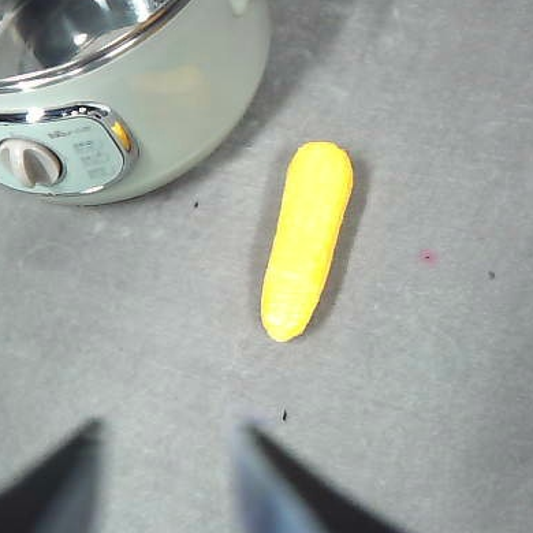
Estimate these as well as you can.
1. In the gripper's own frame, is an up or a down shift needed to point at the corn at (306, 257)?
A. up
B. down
B
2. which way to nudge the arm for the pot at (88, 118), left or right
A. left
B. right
A
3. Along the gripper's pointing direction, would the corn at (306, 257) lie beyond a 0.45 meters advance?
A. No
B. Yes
A
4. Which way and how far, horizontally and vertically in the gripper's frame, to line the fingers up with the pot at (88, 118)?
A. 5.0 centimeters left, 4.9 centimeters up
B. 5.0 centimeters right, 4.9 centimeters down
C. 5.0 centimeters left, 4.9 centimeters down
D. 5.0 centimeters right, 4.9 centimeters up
A
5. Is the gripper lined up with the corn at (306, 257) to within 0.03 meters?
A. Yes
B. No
B
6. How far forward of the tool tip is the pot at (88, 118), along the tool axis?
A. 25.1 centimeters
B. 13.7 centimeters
A
